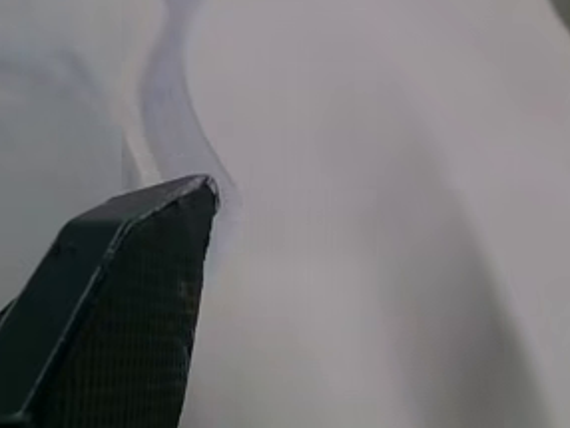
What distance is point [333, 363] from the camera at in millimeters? 159
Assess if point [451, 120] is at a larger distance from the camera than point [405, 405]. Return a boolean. True
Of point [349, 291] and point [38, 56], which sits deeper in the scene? point [38, 56]
